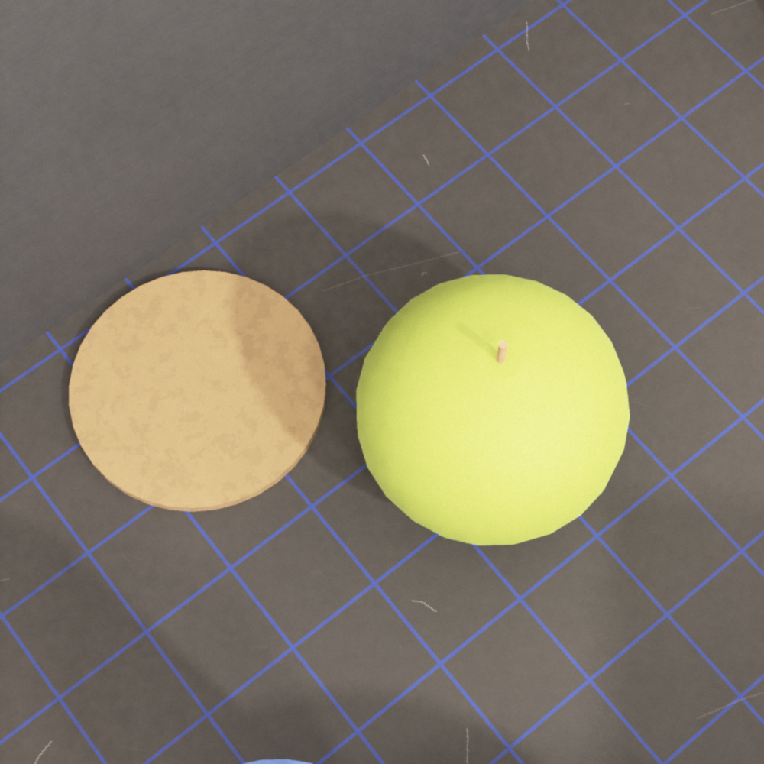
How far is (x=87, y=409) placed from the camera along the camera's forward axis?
45.4 centimetres

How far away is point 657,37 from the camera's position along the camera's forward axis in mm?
516

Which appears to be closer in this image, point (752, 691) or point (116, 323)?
point (752, 691)

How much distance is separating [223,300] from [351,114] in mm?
86

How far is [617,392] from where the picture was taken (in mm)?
396

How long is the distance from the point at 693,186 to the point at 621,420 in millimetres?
131

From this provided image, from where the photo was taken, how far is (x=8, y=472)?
1.477ft

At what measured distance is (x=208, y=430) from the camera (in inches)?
17.76

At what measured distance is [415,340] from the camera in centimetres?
39.1

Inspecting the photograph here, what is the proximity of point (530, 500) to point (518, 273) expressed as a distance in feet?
0.38

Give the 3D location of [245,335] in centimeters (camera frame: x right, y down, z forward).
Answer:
(-4.7, -1.6, 46.5)

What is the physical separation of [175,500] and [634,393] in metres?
0.16

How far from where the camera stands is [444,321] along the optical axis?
0.39 meters

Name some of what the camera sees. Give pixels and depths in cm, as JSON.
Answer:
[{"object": "coaster", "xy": [198, 390], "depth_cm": 45.7}]

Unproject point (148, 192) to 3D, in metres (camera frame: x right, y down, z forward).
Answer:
(-0.076, -0.062, 0.445)

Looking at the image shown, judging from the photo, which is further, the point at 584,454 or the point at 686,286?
the point at 686,286

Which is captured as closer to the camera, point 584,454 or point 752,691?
point 584,454

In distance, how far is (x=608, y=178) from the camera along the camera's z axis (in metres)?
0.49
